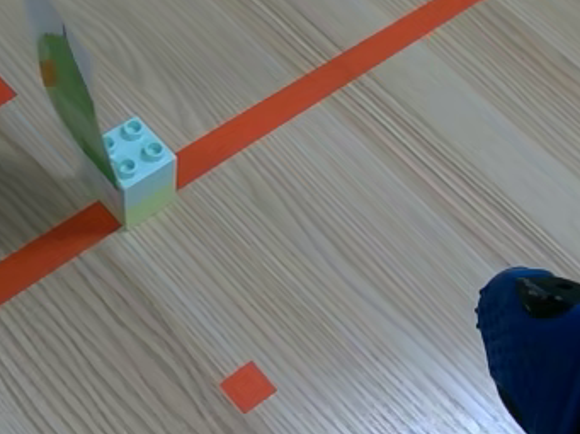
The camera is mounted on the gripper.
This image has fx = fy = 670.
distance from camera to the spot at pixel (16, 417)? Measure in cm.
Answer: 29 centimeters.
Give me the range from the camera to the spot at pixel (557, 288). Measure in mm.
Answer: 97 millimeters.
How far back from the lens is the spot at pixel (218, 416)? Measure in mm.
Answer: 301 millimeters.
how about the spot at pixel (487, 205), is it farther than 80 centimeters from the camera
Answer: No.
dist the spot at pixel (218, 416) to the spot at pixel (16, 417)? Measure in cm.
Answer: 9 centimeters.
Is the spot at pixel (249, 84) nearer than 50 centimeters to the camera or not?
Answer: Yes.
